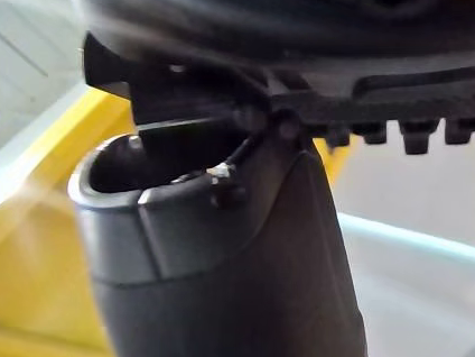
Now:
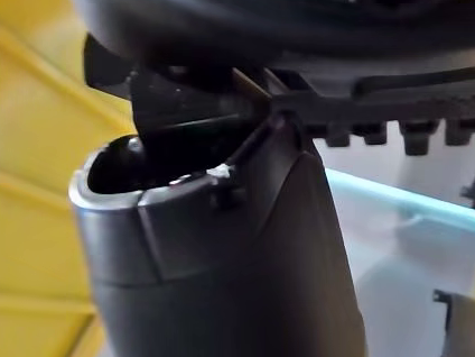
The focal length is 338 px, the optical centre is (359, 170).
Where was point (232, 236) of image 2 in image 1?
on the gripper
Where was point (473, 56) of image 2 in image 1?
on the gripper
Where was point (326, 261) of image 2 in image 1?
on the gripper
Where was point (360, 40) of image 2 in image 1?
on the gripper
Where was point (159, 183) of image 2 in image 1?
on the gripper
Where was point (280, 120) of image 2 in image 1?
on the gripper
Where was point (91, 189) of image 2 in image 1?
on the gripper
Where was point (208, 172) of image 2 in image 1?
on the gripper
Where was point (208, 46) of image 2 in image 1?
on the gripper
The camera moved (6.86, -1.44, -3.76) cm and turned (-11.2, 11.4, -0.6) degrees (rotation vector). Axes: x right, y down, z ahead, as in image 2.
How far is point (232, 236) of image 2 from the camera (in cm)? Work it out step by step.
Same point in image 1: it moves with the camera, so can't triangulate
Depth ≈ 5.4 cm
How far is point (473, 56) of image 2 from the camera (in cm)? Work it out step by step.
Same point in image 1: it moves with the camera, so can't triangulate
Depth ≈ 6.2 cm
